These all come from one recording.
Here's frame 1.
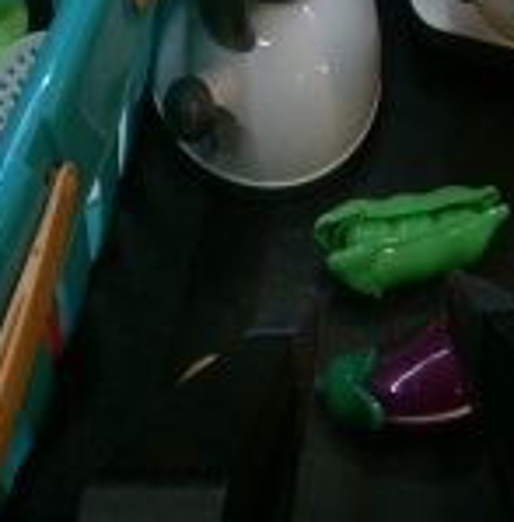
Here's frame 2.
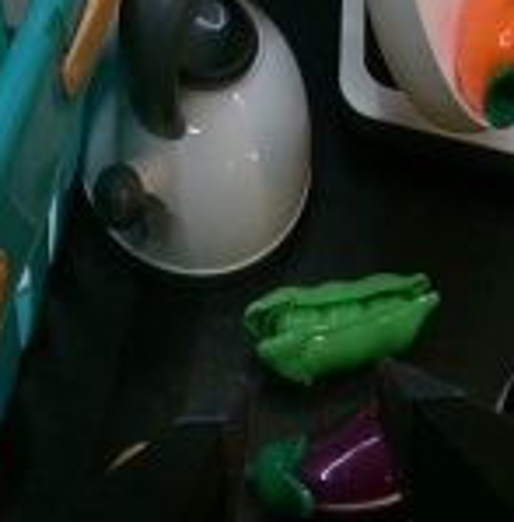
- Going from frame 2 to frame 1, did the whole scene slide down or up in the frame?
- Up.
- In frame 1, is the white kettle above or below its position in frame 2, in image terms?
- Above.
